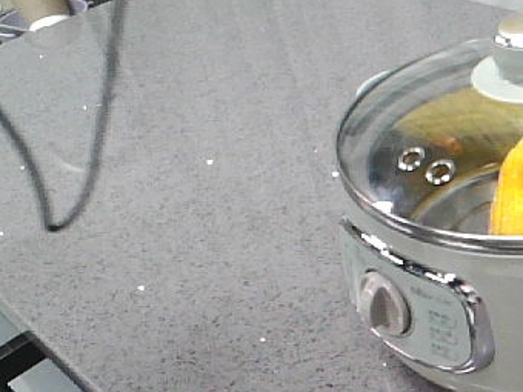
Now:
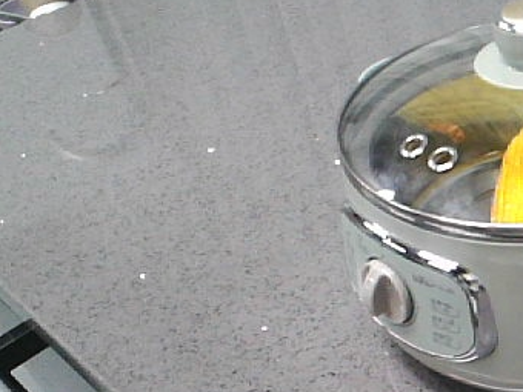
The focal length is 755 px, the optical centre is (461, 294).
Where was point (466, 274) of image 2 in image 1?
[464, 286]
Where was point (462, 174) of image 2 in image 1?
[459, 186]
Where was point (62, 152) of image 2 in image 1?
[61, 165]
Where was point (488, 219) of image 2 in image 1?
[485, 231]
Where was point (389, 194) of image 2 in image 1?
[387, 206]
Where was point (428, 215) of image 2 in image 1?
[425, 228]
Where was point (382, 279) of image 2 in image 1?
[380, 290]
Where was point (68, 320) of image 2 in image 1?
[66, 332]
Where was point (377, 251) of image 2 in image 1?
[375, 263]
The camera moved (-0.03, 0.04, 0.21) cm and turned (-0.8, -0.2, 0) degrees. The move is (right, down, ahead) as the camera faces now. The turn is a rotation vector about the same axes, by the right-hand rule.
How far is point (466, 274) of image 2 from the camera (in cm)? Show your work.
Same point in image 1: (464, 286)
Lens distortion: small
With the camera's turn undone = (464, 286) rotated by (0.8, 0.2, 0) degrees = (467, 275)
Shift in x = 467 - 466 = 1 px, too small to triangulate
Depth by eye ≈ 37.9 cm
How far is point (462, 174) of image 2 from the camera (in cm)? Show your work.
Same point in image 1: (459, 186)
Lens distortion: small
With the camera's turn undone = (459, 186) rotated by (0.8, 0.2, 0) degrees = (462, 175)
Shift in y = 175 - 174 = 1 px, too small to triangulate
Depth by eye ≈ 49.3 cm
